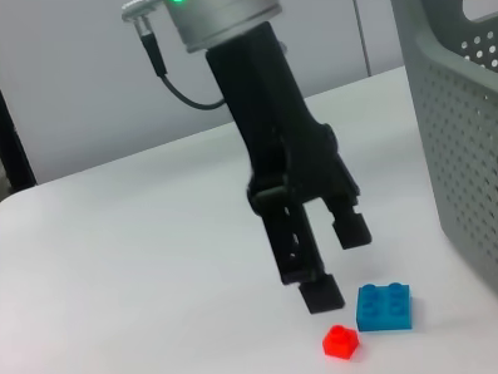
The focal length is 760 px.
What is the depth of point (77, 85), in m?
0.82
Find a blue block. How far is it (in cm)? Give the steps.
Location: (384, 305)
Opposite edges: (358, 308), (411, 305)
Size in the image = √((411 − 358)² + (308 − 305)²) = 53 px
Real size ≈ 3.1 cm
Depth = focal length × real size ÷ size in the image = 760 × 3.1 ÷ 53 = 44.5 cm
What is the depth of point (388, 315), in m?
0.45
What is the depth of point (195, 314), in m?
0.52
